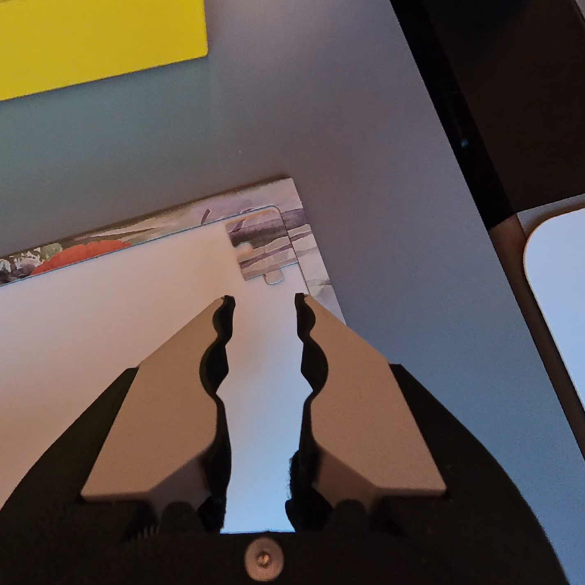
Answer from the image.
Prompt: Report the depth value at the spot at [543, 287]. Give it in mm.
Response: 195 mm

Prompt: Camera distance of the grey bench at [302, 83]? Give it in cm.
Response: 22.1 cm

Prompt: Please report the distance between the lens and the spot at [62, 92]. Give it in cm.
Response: 20.6 cm

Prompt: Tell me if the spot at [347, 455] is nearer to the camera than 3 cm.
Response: No

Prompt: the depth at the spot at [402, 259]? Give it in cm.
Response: 19.6 cm

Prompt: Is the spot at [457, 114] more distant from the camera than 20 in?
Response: No

